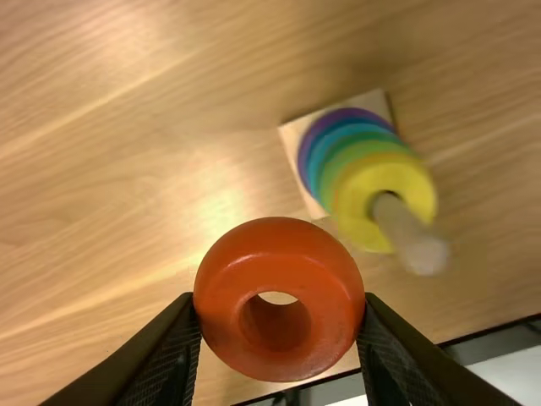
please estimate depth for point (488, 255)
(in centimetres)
Approximately 30.4 cm.
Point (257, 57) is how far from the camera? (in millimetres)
263 mm.
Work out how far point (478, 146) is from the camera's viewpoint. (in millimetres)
Roughly 275 mm from the viewpoint.
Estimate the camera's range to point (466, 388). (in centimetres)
Roughly 5.3 cm from the viewpoint.
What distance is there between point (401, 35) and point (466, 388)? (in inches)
I'd say 10.4 in.
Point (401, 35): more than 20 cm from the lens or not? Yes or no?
yes
